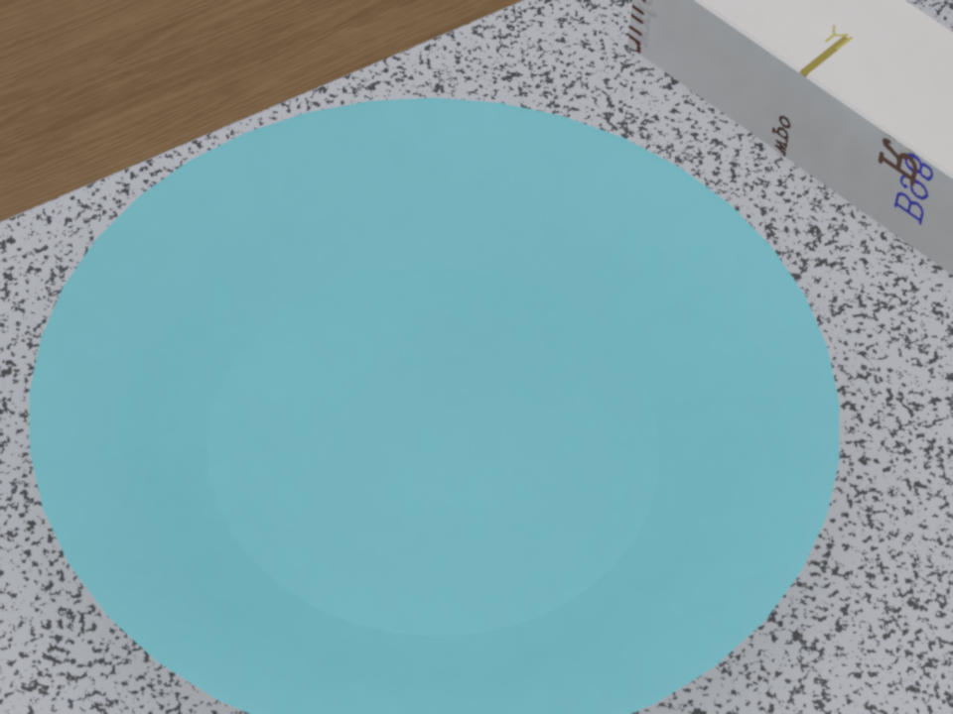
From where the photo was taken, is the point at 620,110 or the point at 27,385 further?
the point at 620,110

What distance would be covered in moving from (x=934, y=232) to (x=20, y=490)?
25.1 centimetres

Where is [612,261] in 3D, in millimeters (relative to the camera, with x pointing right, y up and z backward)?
(36, 25, -780)

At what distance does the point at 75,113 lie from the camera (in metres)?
1.77

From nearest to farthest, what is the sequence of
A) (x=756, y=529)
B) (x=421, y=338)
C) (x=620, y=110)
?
(x=756, y=529), (x=421, y=338), (x=620, y=110)

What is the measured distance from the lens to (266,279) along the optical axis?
77.5 centimetres

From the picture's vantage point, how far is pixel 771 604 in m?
0.70

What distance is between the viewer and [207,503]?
0.73 metres

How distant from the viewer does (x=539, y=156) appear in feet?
2.59

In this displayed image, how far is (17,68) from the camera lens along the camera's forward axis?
5.865 feet

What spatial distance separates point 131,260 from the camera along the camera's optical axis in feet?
2.50

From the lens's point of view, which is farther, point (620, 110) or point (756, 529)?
point (620, 110)

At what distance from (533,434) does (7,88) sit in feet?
3.55

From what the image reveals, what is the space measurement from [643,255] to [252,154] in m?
0.11

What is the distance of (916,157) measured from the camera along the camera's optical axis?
77.4 centimetres

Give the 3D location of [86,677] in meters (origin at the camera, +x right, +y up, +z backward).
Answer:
(-0.094, -0.077, -0.709)

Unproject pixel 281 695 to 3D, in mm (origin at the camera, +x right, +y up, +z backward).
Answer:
(-45, -79, -684)

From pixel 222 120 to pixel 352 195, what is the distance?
99.3 centimetres

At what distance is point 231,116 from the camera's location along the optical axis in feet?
5.81

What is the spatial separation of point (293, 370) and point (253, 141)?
6.6 cm

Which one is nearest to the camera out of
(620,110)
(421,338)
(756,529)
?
(756,529)

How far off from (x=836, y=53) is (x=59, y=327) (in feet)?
0.73
